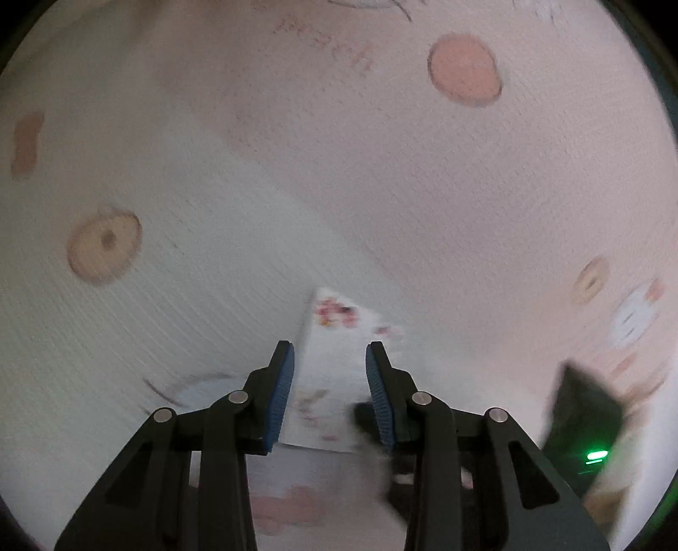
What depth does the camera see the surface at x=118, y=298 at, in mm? 122 mm.
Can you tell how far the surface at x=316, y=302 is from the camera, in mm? 187 mm.
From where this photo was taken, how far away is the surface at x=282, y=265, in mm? 186 mm.
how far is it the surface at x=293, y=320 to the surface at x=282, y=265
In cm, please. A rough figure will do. 4 cm.
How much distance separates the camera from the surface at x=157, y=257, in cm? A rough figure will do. 14 cm.
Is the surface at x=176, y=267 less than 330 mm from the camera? Yes.
